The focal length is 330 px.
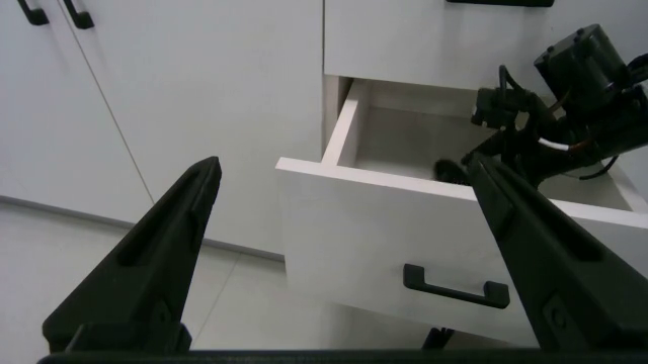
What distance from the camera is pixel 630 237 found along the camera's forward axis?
26.5cm

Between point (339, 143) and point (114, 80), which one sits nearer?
point (339, 143)

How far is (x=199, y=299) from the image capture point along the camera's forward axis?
752mm

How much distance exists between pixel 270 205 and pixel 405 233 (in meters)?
0.367

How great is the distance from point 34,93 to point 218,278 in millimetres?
507

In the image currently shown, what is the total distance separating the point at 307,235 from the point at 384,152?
301 millimetres

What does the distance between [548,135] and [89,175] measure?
0.811m

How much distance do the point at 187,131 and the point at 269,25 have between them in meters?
0.241

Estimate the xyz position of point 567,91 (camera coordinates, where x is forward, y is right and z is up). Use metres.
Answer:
(0.299, 0.223, 0.088)

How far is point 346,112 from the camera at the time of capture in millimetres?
444

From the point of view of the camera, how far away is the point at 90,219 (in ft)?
2.963

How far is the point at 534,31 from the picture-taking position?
36.2 cm

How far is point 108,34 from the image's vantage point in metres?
0.481

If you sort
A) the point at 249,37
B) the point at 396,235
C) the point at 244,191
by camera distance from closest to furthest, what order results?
1. the point at 396,235
2. the point at 249,37
3. the point at 244,191

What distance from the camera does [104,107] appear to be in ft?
1.867

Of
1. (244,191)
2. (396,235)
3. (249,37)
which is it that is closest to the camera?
(396,235)

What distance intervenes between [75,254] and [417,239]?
89.7cm

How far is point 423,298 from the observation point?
14.66 inches

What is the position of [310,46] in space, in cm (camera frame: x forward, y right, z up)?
(42.5, -1.6, 18.3)

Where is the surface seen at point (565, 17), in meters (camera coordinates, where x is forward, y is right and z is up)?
(0.348, 0.257, 0.181)

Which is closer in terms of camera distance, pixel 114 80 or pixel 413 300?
pixel 413 300

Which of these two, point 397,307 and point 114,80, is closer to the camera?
point 397,307

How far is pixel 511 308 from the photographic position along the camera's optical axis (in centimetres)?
34.6
